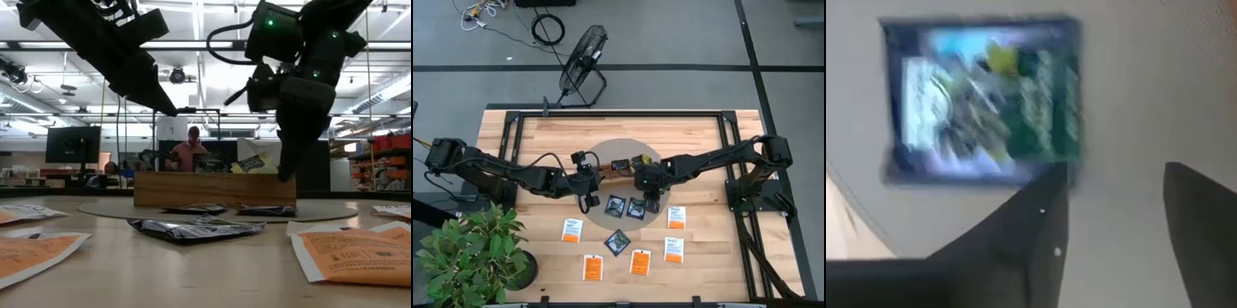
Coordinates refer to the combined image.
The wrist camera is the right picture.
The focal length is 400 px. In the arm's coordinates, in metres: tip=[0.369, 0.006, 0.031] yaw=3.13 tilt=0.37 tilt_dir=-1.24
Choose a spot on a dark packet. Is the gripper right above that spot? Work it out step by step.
Dark packet: at (983, 97)
Where the gripper would land: (1125, 159)
Error right in the picture: about -0.053 m
Error up in the picture: about 0.023 m
Picture right, in the arm's axes = (cos(yaw), sin(yaw)) = (cos(3.13), sin(3.13)) = (-1.000, 0.012)
Picture up, in the arm's axes = (-sin(yaw), cos(yaw)) = (-0.012, -1.000)
Move = error right * picture right + error up * picture up = -0.053 * (-1.000, 0.012) + 0.023 * (-0.012, -1.000) = (0.053, -0.024) m
Target = tip + move = (0.369, 0.006) + (0.053, -0.024) = (0.422, -0.018) m
Length of the move = sqrt(0.053^2 + (-0.024)^2) = 0.058 m
Lined up (within 0.02 m)? 0.058 >= 0.02, so no
